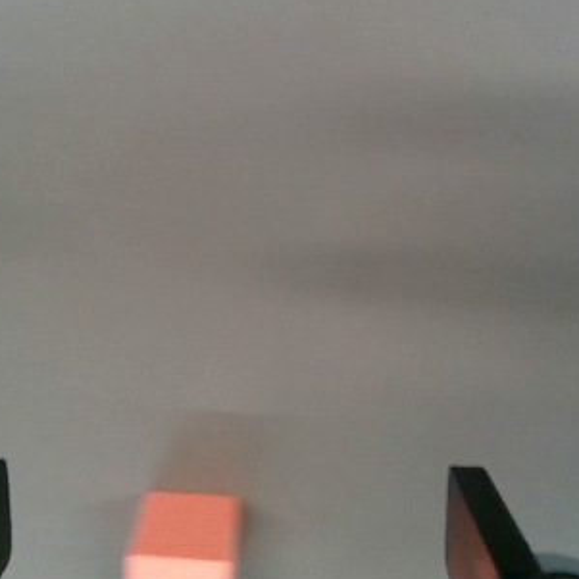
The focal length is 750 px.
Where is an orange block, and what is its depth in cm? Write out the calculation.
Position in the image: (183, 553)
Edges: (125, 561), (235, 569)
Size in the image = √((235 − 125)² + (569 − 561)²) = 110 px
Actual size ≈ 6.6 cm
Distance from the camera = focal length × actual size / size in the image = 750 × 6.6 / 110 = 45.0 cm
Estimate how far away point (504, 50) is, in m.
0.396
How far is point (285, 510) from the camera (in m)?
0.498
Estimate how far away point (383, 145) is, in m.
0.414
